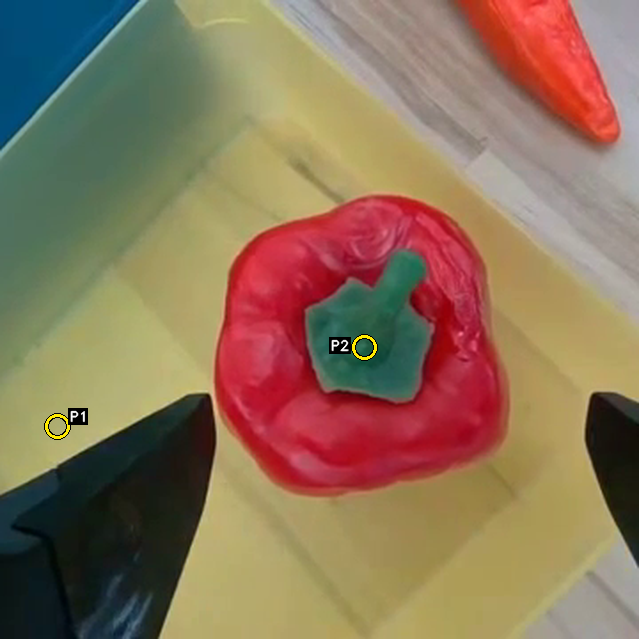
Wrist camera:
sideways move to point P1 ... Left by 5 inches.
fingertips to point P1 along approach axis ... 4 inches.
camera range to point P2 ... 5 inches.
